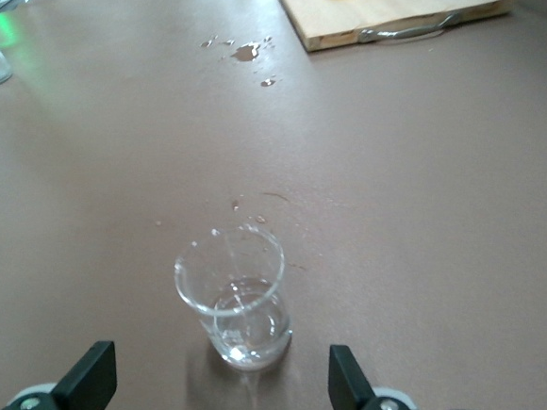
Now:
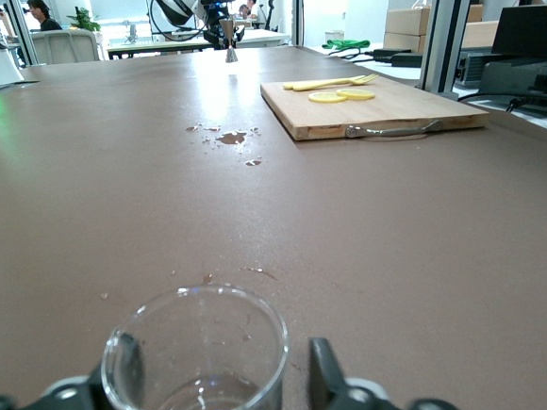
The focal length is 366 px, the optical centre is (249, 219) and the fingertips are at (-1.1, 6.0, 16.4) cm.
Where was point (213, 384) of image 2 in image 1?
[243, 284]
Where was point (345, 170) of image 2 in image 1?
[355, 83]
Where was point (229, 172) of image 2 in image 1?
[246, 95]
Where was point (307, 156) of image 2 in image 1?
[320, 70]
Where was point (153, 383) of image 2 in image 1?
[205, 284]
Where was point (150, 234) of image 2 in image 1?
[184, 166]
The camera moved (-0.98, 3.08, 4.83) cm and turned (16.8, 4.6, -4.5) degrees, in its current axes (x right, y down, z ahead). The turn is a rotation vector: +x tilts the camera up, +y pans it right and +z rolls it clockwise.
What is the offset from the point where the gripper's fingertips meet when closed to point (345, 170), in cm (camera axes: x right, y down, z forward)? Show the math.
In image 1: (355, 83)
Lens distortion: small
With the camera's turn undone = (355, 83) rotated by (-16.8, -4.6, 4.5) degrees = (324, 204)
Parallax in y = 204 - 170 = 34 px
Pixels from centre = 204 - 219 = -15 px
Depth = (focal length * move down - pixels from centre * move ahead) / parallax = (366 * 3.08 - (-15) * 4.83) / 34 = (1127.28 - (-72.45)) / 34 = 1199.73 / 34 = 35.3 cm
Right of the camera = (x - centre x) * depth / focal length = (345 - 249) * 35.3 / 366 = 9.3 cm
Down from the camera = (y - centre y) * depth / focal length = (170 - 219) * 35.3 / 366 = -4.7 cm
Offset = (right, down, depth) - fingertips = (9.3, -4.7, 35.3) - (-1.1, 6.0, 16.4) = (10.4, -10.7, 18.9) cm
Between the fingers? no
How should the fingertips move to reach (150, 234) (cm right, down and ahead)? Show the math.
In image 1: (184, 166)
Lens distortion: small
With the camera's turn undone = (184, 166) rotated by (-16.8, -4.6, 4.5) degrees = (153, 268)
Parallax in y = 268 - 234 = 34 px
Pixels from centre = 268 - 219 = 49 px
Depth = (focal length * move down - pixels from centre * move ahead) / parallax = (366 * 3.08 - 49 * 4.83) / 34 = (1127.28 - 236.67) / 34 = 890.61 / 34 = 26.2 cm
Right of the camera = (x - centre x) * depth / focal length = (150 - 249) * 26.2 / 366 = -7.1 cm
Down from the camera = (y - centre y) * depth / focal length = (234 - 219) * 26.2 / 366 = 1.1 cm
Offset = (right, down, depth) - fingertips = (-7.1, 1.1, 26.2) - (-1.1, 6.0, 16.4) = (-6.0, -4.9, 9.8) cm
Between the fingers? no
